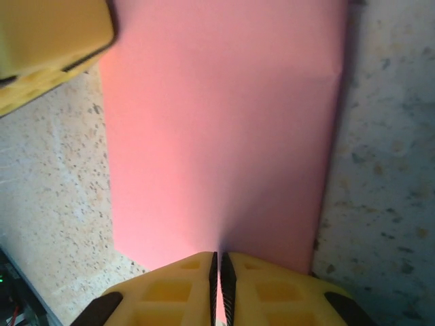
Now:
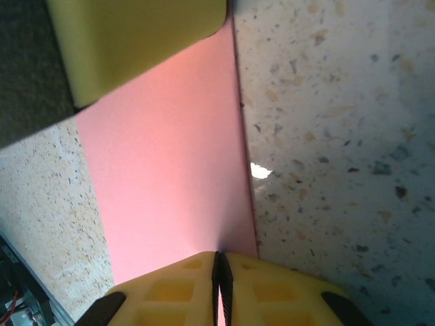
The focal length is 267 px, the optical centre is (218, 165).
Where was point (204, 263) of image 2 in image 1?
on the gripper
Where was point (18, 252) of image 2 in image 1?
[20, 268]
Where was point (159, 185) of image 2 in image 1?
[120, 191]
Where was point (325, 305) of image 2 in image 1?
on the gripper
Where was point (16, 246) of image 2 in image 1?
[18, 263]
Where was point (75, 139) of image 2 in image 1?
[60, 157]
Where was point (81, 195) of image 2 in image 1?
[67, 206]
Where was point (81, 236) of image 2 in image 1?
[69, 243]
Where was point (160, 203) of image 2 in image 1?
[122, 206]
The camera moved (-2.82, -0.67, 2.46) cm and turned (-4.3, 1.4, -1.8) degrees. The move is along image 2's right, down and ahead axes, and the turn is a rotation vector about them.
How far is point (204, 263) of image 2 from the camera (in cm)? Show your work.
Match in image 1: it moves with the camera, so can't triangulate
Depth ≈ 7.9 cm
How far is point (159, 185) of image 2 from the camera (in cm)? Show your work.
Match in image 1: (120, 191)
Lens distortion: small
Corrected for the turn = (120, 191) rotated by (4.3, -1.4, 1.8) degrees = (112, 168)
Parallax in x = 112 − 159 = -47 px
Pixels from centre = 112 − 218 = -106 px
Depth = (focal length × move right − pixels from centre × move ahead) ÷ parallax = (267 × (-2.82) − (-106) × 2.46) ÷ (-47) = (-752.94 − (-260.76)) ÷ (-47) = -492.18 ÷ (-47) = 10.5 cm
